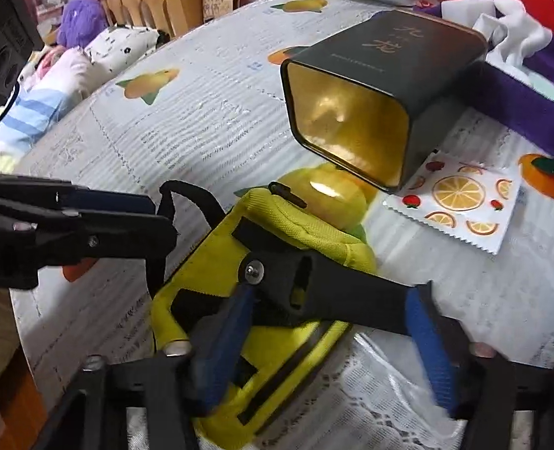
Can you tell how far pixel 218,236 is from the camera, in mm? About 136 mm
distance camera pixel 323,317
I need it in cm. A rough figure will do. About 11 cm
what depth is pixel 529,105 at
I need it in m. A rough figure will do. About 0.14 m
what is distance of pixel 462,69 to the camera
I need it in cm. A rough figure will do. About 13 cm
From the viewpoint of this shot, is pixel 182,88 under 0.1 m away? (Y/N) N
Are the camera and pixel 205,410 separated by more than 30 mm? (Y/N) Y
